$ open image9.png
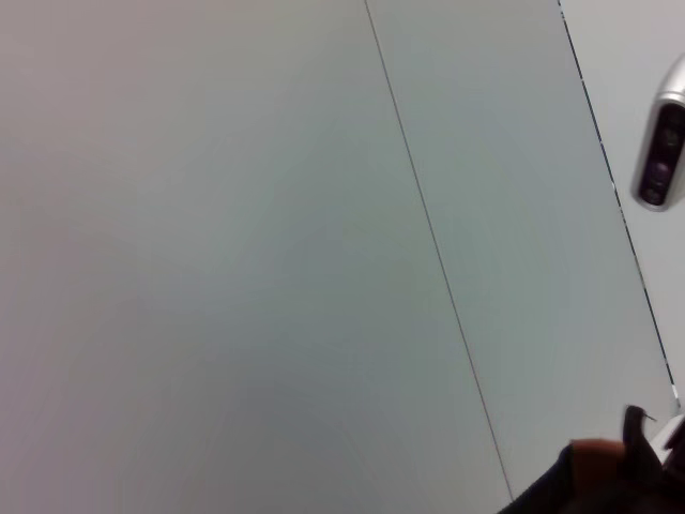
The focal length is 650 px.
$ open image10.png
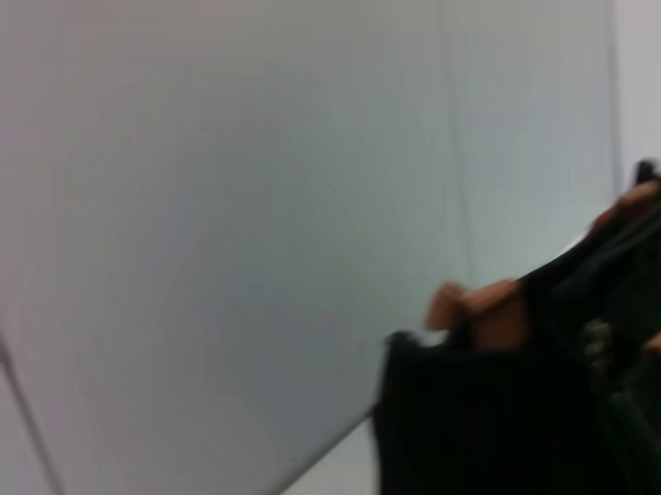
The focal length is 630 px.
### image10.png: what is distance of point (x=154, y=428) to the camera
17.3 inches

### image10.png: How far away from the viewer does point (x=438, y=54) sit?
22.4 inches

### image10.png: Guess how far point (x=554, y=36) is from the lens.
28.1 inches

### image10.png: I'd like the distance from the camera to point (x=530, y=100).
27.8 inches

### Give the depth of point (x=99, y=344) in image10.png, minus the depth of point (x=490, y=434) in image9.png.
-9.2 inches

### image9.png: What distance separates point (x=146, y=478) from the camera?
16.2 inches

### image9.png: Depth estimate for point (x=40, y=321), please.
14.9 inches

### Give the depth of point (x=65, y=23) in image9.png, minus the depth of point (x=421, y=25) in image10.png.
-5.5 inches

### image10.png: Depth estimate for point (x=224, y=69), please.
16.2 inches

